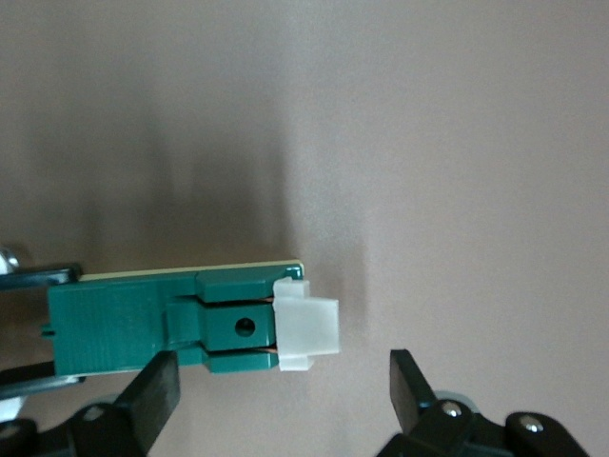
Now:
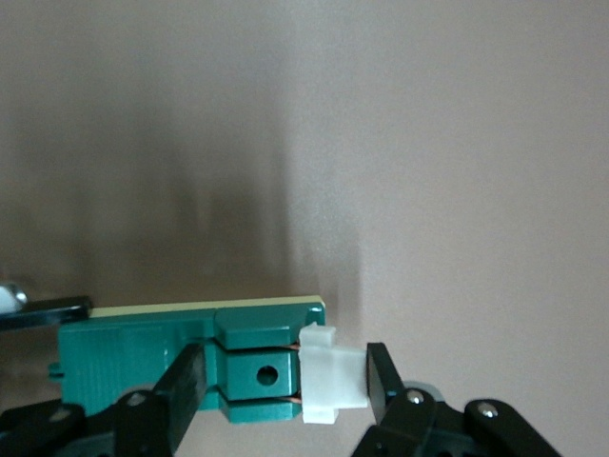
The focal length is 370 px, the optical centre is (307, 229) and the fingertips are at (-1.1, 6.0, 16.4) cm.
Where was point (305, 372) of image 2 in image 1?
[279, 322]
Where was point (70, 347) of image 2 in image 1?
[60, 305]
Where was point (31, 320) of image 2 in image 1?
[23, 281]
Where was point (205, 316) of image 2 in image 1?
[186, 276]
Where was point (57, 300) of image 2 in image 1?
[49, 265]
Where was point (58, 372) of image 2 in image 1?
[49, 330]
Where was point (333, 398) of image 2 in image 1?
[306, 346]
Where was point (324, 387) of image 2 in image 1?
[298, 335]
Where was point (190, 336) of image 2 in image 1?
[173, 295]
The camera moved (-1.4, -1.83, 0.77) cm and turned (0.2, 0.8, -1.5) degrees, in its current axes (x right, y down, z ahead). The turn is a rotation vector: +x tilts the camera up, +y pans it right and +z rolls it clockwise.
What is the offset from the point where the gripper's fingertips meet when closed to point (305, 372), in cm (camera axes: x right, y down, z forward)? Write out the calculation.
Match in image 1: (279, 322)
Lens distortion: small
With the camera's turn undone = (279, 322) rotated by (-0.2, -0.8, 1.5) degrees = (271, 323)
Disparity in y = 323 - 372 = -49 px
Pixels from centre = 323 - 229 = 94 px
Depth = (focal length · move down - pixels from centre · move ahead) / disparity = (370 · (-1.83) - 94 · 0.77) / (-49) = (-677.1 - 72.38) / (-49) = -749.48 / (-49) = 15.3 cm
Right of the camera = (x - centre x) · depth / focal length = (305 - 307) · 15.3 / 370 = -0.1 cm
Down from the camera = (y - centre y) · depth / focal length = (372 - 229) · 15.3 / 370 = 5.9 cm
From the fingertips = (right, down, depth) - fingertips = (-0.1, 5.9, 15.3) - (-1.1, 6.0, 16.4) = (1.0, -0.1, -1.1) cm
Would the fingertips close on that exact spot? yes
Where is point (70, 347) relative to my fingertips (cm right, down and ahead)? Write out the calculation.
Match in image 1: (60, 305)
Lens distortion: small
With the camera's turn undone = (60, 305) rotated by (-0.2, -0.8, 1.5) degrees = (50, 300)
Disparity in y = 300 - 347 = -47 px
Pixels from centre = 300 - 229 = 71 px
Depth = (focal length · move down - pixels from centre · move ahead) / disparity = (370 · (-1.83) - 71 · 0.77) / (-47) = (-677.1 - 54.67) / (-47) = -731.77 / (-47) = 15.6 cm
Right of the camera = (x - centre x) · depth / focal length = (70 - 307) · 15.6 / 370 = -10.0 cm
Down from the camera = (y - centre y) · depth / focal length = (347 - 229) · 15.6 / 370 = 5.0 cm
From the fingertips = (right, down, depth) - fingertips = (-10.0, 5.0, 15.6) - (-1.1, 6.0, 16.4) = (-8.9, -1.0, -0.8) cm
Would the fingertips close on that exact spot? no
